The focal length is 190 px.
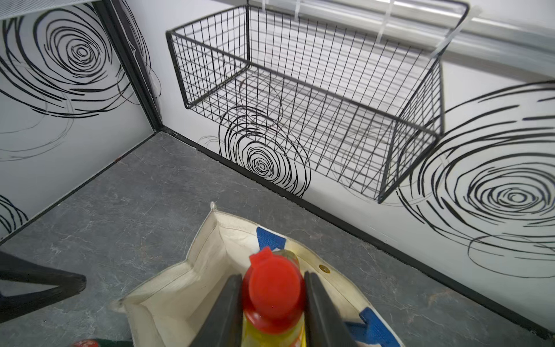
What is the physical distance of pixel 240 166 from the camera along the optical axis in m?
0.634

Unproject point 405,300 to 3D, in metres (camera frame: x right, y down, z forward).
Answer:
(0.291, 0.259, 0.419)

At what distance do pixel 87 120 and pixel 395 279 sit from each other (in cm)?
87.9

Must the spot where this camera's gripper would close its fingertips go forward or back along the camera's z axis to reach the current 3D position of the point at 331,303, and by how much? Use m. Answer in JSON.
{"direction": "back", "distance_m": 0.023}

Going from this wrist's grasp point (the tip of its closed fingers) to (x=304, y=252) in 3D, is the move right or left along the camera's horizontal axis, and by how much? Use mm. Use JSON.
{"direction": "right", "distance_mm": 40}

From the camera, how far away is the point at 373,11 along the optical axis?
0.223m

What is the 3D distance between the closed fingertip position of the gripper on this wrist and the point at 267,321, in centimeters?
2.0

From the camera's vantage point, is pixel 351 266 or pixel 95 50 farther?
pixel 95 50

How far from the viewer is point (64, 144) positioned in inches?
20.24

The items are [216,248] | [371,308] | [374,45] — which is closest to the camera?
[371,308]

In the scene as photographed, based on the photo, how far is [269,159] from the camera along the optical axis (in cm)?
56.1

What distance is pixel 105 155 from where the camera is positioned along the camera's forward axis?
24.11 inches

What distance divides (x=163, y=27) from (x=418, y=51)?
1.731ft

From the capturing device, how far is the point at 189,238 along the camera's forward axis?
465 mm

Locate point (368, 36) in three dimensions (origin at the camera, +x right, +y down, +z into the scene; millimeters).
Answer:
(122, -159, 242)

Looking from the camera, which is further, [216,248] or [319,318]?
[216,248]

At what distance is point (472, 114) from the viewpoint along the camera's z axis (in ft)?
0.888

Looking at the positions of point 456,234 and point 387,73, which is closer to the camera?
point 387,73

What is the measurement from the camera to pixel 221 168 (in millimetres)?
597

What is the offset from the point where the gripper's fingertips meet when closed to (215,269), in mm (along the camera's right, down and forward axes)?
(-96, 103, 236)

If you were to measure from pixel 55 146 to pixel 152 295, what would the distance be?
54.9 cm

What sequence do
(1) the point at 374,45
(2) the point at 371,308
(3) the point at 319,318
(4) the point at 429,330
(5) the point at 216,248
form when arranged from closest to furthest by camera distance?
(3) the point at 319,318
(2) the point at 371,308
(1) the point at 374,45
(5) the point at 216,248
(4) the point at 429,330

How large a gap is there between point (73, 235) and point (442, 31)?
74.4 centimetres

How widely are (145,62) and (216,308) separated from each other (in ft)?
2.350

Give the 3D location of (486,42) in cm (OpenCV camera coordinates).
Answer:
(22.2, -12.5, 19.9)

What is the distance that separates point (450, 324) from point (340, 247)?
0.247 metres

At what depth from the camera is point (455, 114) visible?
280mm
